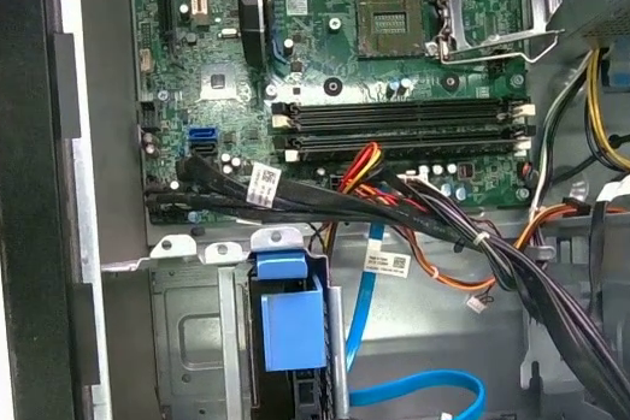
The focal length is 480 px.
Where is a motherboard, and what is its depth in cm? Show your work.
Position in the image: (283, 66)
Endpoints: (137, 86), (525, 86)
Size in the image = 525 − 137 = 388 px
Real size ≈ 24.3 cm
Depth = focal length × real size / size in the image = 480 × 24.3 / 388 = 30.1 cm
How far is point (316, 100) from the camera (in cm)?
29.7
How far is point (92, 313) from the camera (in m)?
0.15
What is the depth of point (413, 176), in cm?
27.9
